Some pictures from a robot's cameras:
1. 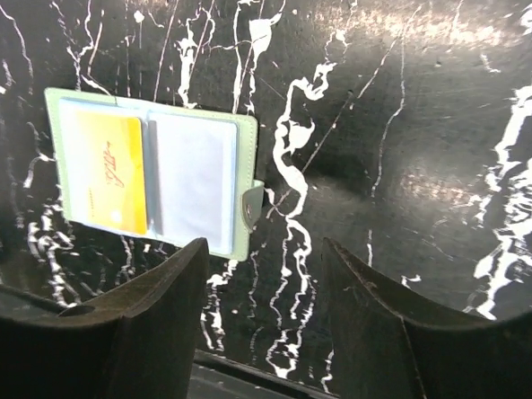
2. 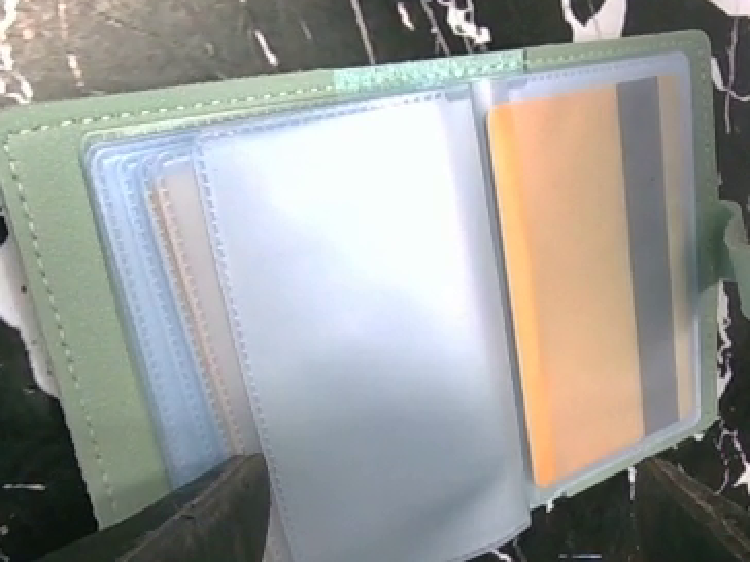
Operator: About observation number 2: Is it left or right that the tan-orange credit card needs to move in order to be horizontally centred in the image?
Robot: left
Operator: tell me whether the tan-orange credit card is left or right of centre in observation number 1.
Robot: left
